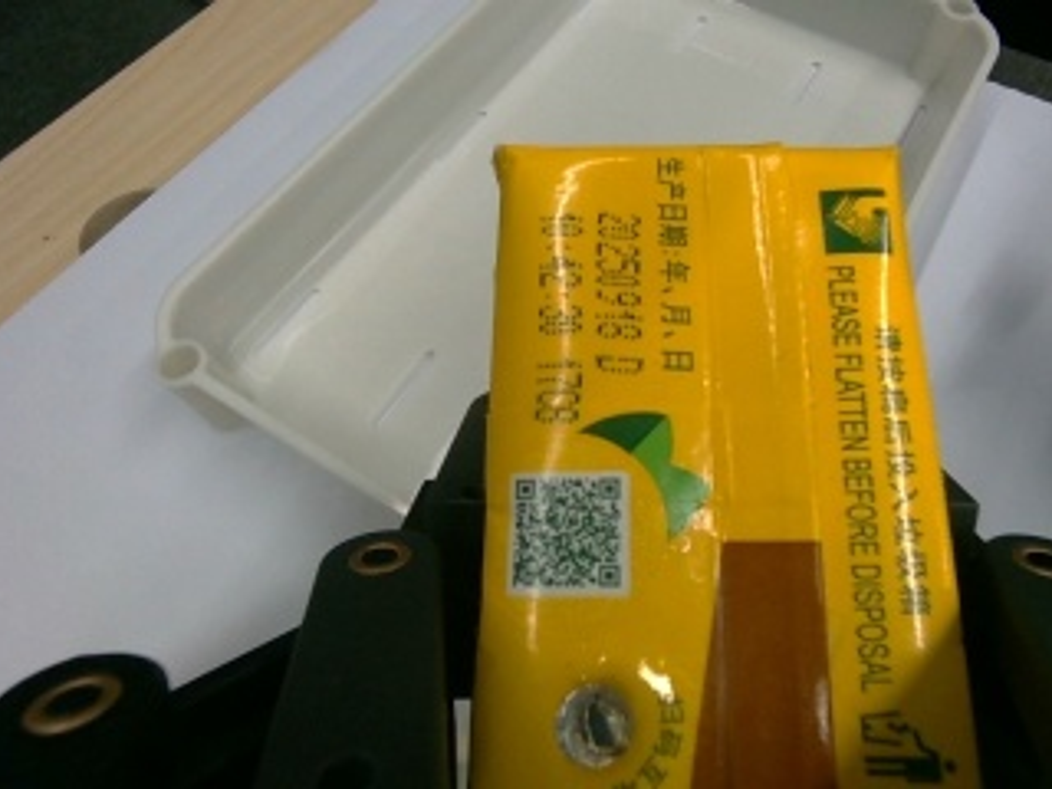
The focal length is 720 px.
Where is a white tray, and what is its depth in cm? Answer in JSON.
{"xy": [327, 317], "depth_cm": 27.9}
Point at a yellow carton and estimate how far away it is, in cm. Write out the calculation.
Position in the image: (724, 636)
Endpoints: (488, 466), (938, 466)
Span in the image = 938 − 488 = 450 px
Physical span ≈ 4.7 cm
Distance from the camera = focal length × physical span / span in the image = 720 × 4.7 / 450 = 7.5 cm
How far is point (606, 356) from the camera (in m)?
0.076
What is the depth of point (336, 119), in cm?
32.7
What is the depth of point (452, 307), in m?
0.282
